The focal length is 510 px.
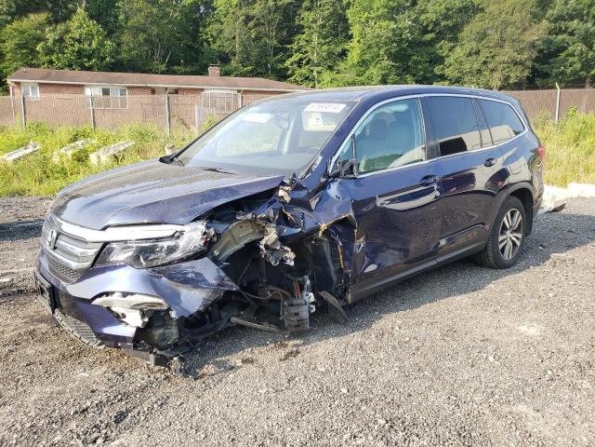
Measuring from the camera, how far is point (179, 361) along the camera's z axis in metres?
3.36

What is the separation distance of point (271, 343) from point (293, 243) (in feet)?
2.52

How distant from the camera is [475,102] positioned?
5305 millimetres

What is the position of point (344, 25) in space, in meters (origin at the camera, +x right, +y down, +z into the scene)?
(4.54, -19.09, 49.44)

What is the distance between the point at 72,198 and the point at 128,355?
1192 millimetres

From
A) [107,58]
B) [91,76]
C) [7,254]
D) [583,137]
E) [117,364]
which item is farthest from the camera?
[107,58]

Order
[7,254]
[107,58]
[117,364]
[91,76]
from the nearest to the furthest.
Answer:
[117,364]
[7,254]
[91,76]
[107,58]

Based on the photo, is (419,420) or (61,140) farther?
(61,140)

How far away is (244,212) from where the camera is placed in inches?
138

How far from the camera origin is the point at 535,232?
7074mm

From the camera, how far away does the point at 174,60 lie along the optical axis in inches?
2012

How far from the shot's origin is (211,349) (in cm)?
371

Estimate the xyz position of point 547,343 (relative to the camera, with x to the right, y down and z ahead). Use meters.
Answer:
(1.90, 0.91, 3.89)

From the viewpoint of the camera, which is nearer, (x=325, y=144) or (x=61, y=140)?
(x=325, y=144)

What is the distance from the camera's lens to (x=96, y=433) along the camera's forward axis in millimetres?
2783

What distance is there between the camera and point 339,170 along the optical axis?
3865 mm

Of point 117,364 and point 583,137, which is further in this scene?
point 583,137

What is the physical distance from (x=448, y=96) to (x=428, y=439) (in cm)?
337

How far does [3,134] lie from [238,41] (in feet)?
116

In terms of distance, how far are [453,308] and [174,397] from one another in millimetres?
2557

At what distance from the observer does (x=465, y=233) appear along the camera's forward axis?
495 centimetres

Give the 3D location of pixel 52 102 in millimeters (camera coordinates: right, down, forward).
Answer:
(-11028, -5420, 23031)

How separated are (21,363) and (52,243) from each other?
32.9 inches
